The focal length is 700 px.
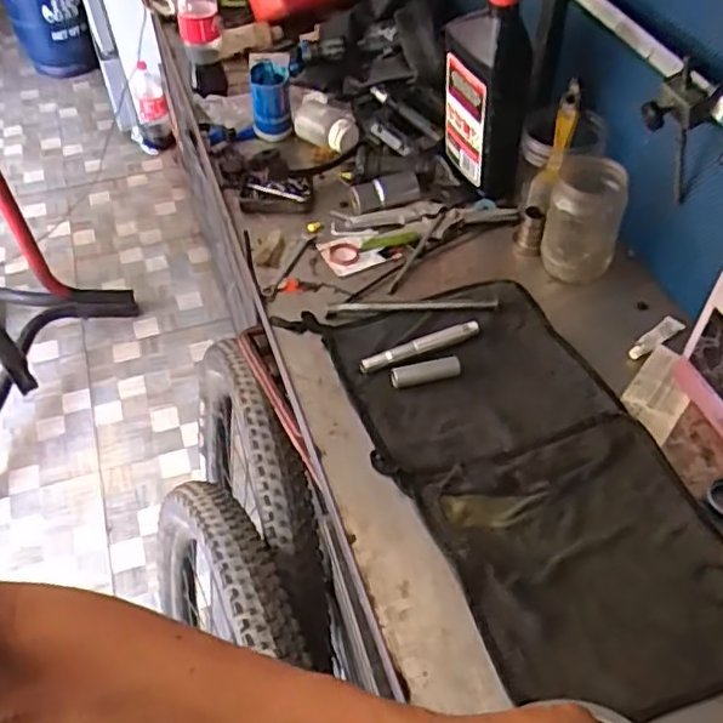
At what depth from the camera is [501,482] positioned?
600 millimetres

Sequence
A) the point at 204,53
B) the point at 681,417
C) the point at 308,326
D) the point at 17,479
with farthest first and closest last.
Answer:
1. the point at 17,479
2. the point at 204,53
3. the point at 308,326
4. the point at 681,417

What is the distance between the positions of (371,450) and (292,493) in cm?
22.1

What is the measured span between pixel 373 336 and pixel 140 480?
40.94 inches

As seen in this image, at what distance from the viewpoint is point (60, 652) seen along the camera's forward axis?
33.4cm

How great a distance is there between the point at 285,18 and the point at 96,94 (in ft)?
5.543

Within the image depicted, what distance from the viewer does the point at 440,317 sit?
0.721 meters

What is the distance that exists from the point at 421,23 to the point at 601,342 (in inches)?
19.34

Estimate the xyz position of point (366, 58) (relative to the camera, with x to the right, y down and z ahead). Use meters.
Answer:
(0.008, -0.416, 0.964)

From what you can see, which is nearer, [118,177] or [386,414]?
[386,414]

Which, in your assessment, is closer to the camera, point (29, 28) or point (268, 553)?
point (268, 553)

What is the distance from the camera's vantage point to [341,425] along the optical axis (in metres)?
0.649

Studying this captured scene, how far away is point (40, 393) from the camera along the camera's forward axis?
1.693 m

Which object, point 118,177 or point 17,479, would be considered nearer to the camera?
point 17,479

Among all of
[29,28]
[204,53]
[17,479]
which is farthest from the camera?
[29,28]

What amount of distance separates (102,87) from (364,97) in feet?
6.130

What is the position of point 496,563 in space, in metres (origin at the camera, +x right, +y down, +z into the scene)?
(0.107, 0.160, 0.554)

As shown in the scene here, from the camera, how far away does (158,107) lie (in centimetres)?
216.6

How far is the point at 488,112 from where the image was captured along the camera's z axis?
2.435 feet

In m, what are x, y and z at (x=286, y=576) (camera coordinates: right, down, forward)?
(-0.082, 0.236, 0.768)

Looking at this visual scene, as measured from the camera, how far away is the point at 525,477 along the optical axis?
60.4 cm

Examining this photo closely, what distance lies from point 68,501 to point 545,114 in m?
1.282

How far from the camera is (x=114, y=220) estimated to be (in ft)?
6.943
